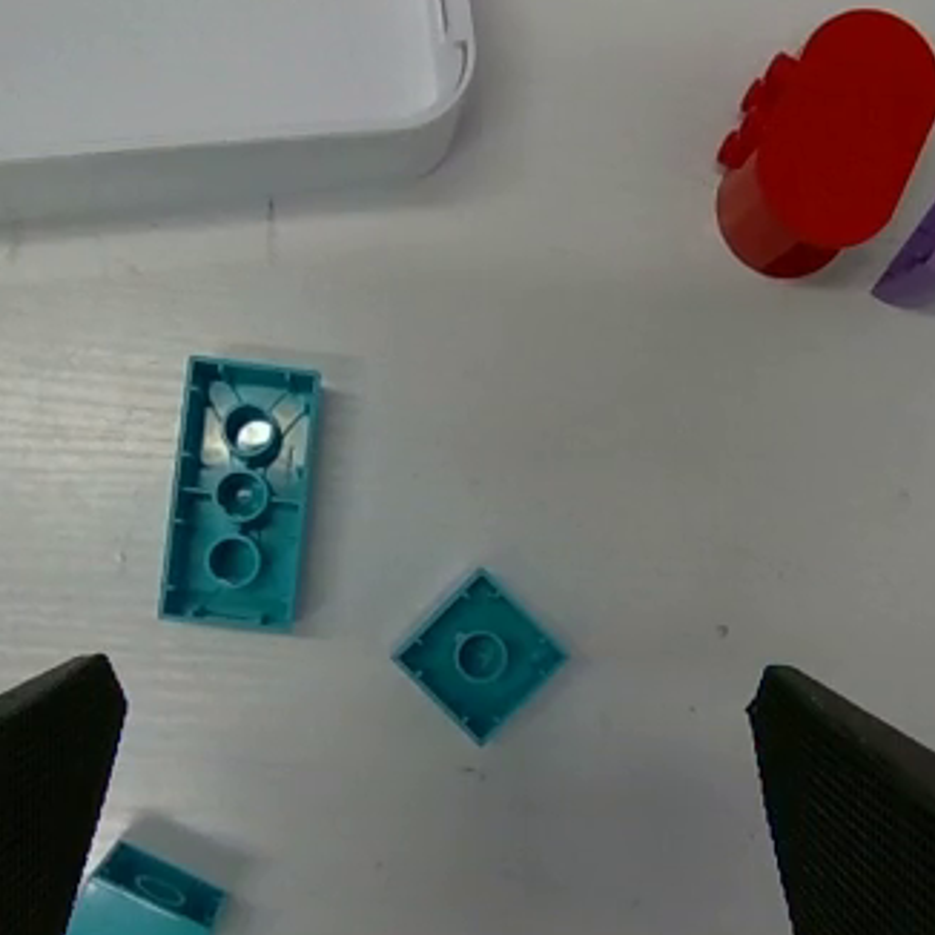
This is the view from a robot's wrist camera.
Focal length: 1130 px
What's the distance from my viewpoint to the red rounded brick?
11 inches.
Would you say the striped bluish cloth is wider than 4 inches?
Not in frame.
